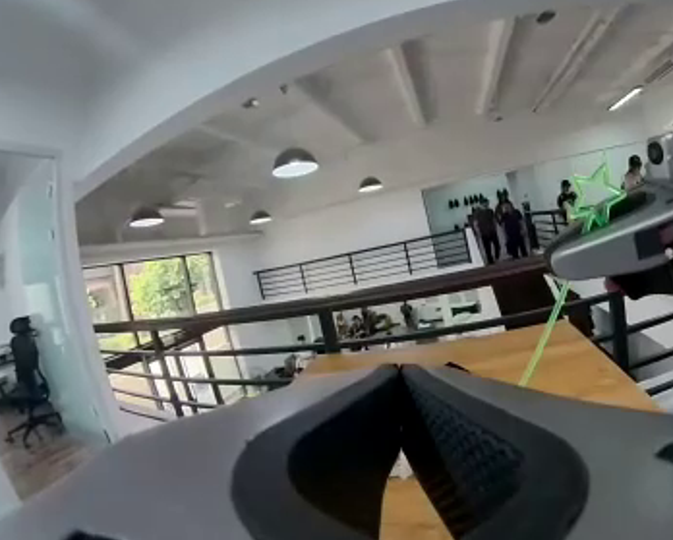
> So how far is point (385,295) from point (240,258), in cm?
Just about 719.7cm.
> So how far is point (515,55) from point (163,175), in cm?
Just about 638.9cm.
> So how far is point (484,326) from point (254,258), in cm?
Just about 769.9cm.
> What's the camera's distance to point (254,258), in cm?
It's roughly 823.5cm from the lens.
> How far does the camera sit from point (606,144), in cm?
Somewhere near 445.2cm.
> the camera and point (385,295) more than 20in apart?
Yes.
